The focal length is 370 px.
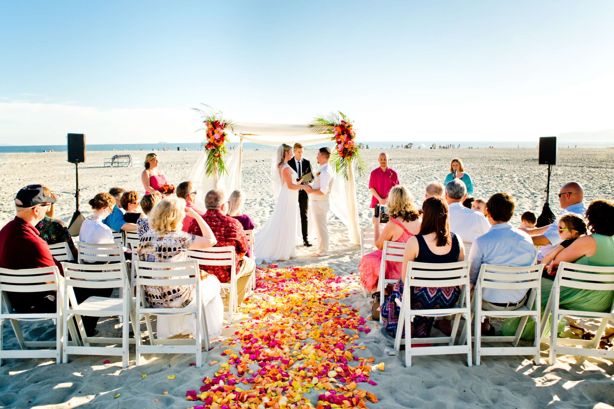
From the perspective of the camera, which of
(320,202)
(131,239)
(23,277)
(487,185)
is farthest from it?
(487,185)

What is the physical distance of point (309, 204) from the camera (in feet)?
25.8

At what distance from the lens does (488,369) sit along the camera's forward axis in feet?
11.1

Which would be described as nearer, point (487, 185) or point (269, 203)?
point (269, 203)

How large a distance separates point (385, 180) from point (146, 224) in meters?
4.83

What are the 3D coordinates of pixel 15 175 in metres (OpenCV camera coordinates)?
(-16.94, -1.67, 21.41)

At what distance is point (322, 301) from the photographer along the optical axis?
4.96 m

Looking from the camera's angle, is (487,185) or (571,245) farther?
(487,185)

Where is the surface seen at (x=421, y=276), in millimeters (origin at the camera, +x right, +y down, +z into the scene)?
(1038, 652, 3322)

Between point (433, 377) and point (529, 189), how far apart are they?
15.5 m

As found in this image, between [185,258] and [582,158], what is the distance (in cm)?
3812

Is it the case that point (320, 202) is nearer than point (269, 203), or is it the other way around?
point (320, 202)

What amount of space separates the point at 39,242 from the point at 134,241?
53.7 inches

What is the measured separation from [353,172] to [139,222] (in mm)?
4725

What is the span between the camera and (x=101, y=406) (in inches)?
112

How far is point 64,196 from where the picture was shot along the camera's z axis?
1424 centimetres

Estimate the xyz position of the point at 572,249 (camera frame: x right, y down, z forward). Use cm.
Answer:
(252, 43, 349)

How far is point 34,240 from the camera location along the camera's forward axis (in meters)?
3.48

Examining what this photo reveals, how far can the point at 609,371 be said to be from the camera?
11.0 ft

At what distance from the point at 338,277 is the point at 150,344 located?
3.14 m

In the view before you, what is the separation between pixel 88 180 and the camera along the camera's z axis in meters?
19.9

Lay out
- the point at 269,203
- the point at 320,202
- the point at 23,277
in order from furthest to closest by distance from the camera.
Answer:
the point at 269,203 → the point at 320,202 → the point at 23,277

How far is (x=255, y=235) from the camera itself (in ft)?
24.6
